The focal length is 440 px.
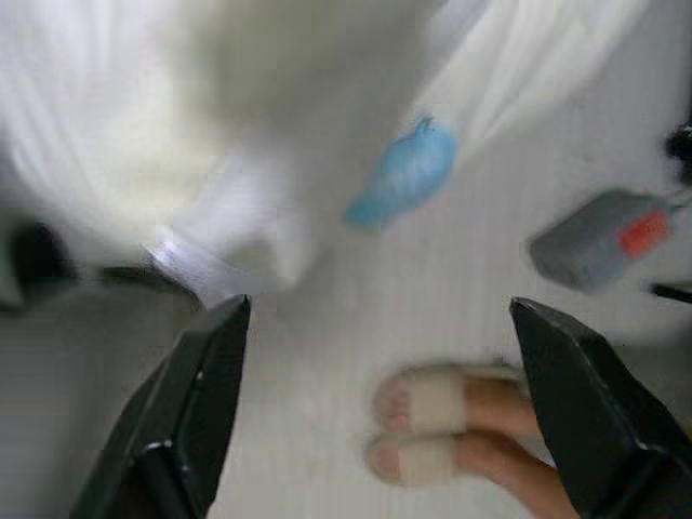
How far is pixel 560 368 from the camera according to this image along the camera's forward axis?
88 mm

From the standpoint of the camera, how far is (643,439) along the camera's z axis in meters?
0.066

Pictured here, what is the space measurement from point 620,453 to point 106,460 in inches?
3.06

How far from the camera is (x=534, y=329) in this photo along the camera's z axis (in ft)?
0.336

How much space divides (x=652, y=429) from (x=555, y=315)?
0.034 meters

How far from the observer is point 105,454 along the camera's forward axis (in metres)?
0.066

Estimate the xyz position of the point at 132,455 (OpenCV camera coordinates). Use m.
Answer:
(-0.031, 0.029, 0.064)

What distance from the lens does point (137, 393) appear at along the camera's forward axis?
0.076 m

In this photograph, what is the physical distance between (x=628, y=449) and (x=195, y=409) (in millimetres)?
68

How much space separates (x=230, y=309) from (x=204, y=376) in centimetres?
2.3

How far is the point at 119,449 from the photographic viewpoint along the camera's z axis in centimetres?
6.5

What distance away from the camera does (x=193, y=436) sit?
7.1 centimetres

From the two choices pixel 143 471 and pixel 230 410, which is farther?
pixel 230 410

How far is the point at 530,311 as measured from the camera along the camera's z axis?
4.17 inches

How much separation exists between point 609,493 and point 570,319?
3.5cm

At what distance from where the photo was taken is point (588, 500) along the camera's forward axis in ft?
0.255

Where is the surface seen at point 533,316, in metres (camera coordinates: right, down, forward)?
(0.044, 0.015, 0.103)

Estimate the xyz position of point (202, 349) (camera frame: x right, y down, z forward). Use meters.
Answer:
(-0.026, 0.018, 0.081)

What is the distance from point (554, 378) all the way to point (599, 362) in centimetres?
1.3
